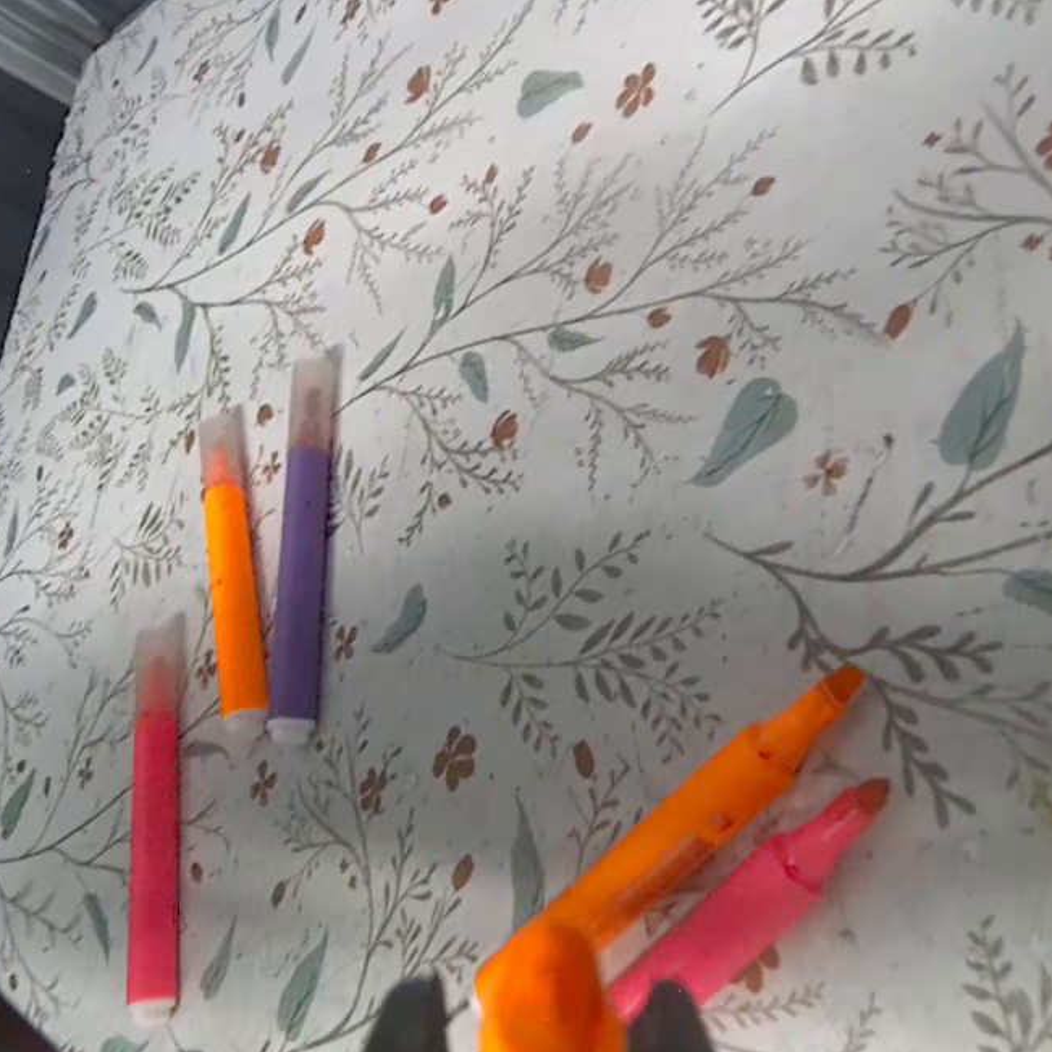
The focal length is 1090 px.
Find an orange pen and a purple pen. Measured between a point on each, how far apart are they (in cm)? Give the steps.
Orange pen: at (230, 540), depth ≈ 41.1 cm
Purple pen: at (315, 385), depth ≈ 41.0 cm
Offset across the image ≈ 6.4 cm
Depth offset = 41.1 - 41.0 = 0.1 cm
Total distance = √(offset across the image² + depth offset²) = √(6.4² + 0.1²) = 6.4 cm
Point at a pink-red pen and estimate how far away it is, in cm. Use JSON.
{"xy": [757, 904], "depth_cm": 22.5}
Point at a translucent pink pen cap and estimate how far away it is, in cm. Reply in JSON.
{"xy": [218, 432], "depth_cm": 44.7}
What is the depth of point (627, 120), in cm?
34.7
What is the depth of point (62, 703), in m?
0.486
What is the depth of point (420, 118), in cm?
43.3
